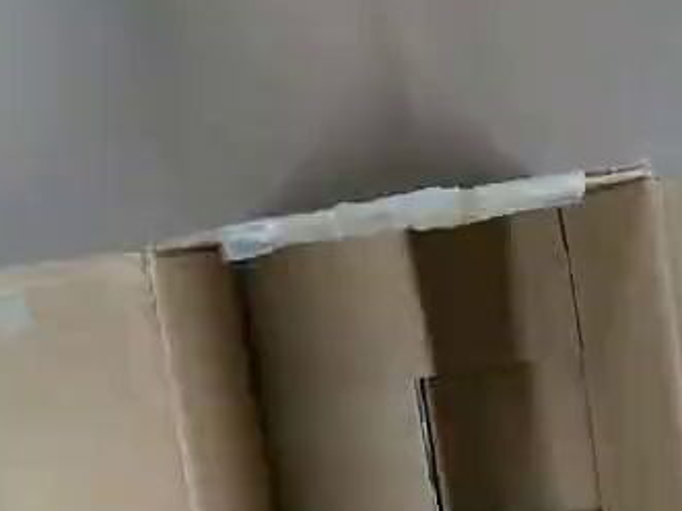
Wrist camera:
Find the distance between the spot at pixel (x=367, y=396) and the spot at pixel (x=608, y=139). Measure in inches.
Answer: 9.6in
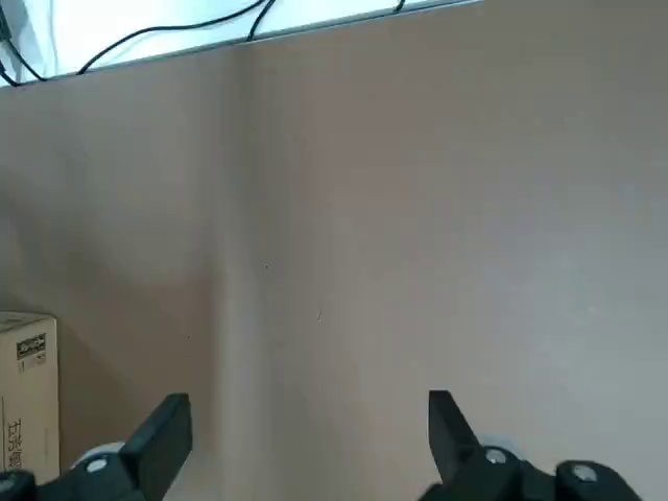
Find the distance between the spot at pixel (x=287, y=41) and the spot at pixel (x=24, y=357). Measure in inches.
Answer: 21.4in
